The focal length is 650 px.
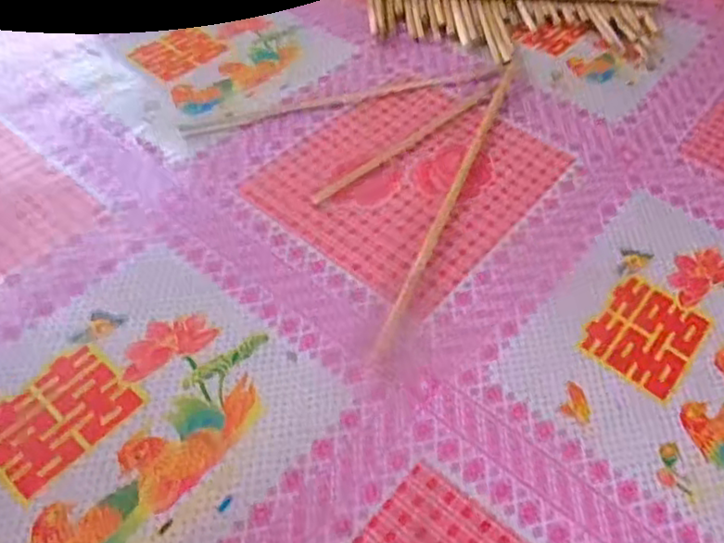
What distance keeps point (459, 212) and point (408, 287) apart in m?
0.112

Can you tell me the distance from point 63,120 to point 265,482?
0.466m

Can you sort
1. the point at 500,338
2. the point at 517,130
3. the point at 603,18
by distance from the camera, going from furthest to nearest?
the point at 603,18
the point at 517,130
the point at 500,338

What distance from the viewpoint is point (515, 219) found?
2.125 ft

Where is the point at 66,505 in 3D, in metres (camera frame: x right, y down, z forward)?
(-0.204, 0.161, 0.449)

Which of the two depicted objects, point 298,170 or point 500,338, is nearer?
point 500,338

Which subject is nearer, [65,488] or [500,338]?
[65,488]

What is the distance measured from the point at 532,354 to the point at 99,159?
0.467m

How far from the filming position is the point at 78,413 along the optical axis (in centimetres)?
49.6

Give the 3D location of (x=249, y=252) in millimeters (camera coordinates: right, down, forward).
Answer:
(-103, -17, 596)

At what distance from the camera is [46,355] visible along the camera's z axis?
524 mm

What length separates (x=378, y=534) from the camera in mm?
450

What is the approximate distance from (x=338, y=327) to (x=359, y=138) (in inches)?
9.87

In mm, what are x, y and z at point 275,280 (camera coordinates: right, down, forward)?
(-77, 8, 579)

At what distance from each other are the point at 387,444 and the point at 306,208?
0.825 ft

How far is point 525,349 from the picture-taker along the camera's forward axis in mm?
548

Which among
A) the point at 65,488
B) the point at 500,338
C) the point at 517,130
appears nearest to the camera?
the point at 65,488

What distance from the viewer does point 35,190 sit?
25.09 inches

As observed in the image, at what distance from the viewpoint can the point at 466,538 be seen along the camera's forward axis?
0.452m

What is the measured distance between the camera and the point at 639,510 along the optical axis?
0.471 meters

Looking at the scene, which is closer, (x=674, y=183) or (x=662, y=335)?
(x=662, y=335)

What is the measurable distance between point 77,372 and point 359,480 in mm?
239

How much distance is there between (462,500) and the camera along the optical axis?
469 millimetres
